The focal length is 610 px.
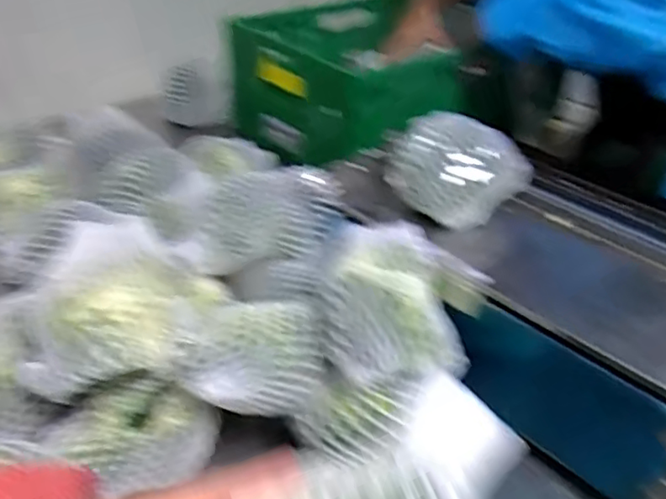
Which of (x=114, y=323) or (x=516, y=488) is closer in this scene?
(x=114, y=323)

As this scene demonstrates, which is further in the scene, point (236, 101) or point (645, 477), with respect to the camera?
point (236, 101)

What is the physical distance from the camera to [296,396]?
1.818 feet

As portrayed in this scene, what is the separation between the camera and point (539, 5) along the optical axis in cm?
91.9

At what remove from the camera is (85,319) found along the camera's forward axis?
531 millimetres

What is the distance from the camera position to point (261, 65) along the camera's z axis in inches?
43.65

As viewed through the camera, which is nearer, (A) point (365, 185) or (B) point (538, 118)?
(A) point (365, 185)

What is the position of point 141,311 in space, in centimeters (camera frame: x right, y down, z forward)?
(-17.6, 5.7, 56.5)

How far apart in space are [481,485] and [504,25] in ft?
2.704

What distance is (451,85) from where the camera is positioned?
3.519 ft

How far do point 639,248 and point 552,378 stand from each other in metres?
0.173

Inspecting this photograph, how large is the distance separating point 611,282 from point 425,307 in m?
0.209

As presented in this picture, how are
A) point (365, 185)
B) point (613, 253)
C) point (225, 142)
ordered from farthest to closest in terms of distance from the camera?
point (225, 142)
point (365, 185)
point (613, 253)

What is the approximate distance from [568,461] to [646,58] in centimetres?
60.9

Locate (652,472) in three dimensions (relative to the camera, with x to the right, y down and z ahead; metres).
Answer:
(0.295, 0.206, 0.567)

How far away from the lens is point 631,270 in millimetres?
630

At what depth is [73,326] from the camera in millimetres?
521

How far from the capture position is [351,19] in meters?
1.292

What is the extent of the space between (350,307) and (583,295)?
25.4 centimetres

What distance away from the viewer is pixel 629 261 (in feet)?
2.099

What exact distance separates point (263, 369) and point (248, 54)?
74.7cm

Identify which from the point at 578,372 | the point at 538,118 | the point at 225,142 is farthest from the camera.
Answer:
the point at 538,118

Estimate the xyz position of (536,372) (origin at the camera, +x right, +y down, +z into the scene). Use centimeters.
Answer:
(21.2, 12.8, 63.8)
